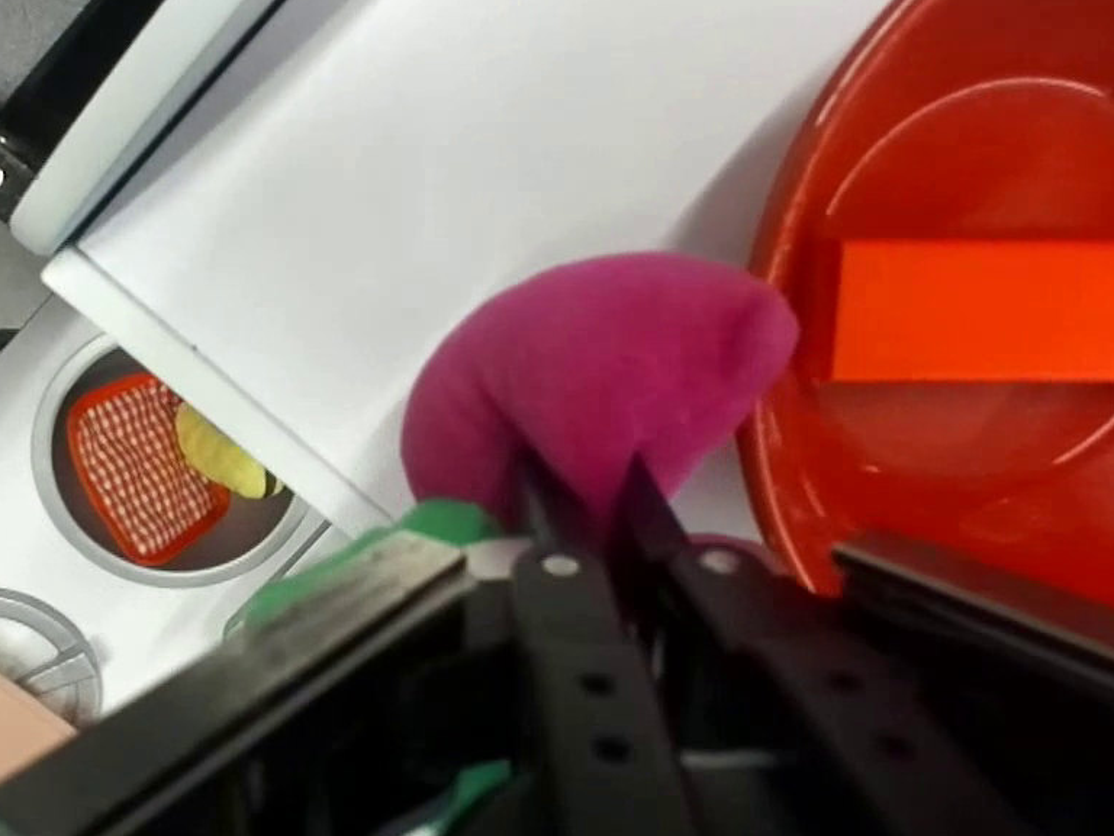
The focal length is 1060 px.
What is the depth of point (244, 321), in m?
0.221
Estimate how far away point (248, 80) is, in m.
0.211
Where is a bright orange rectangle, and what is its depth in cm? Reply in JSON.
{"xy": [1048, 311], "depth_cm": 19.3}
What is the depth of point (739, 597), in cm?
12.0
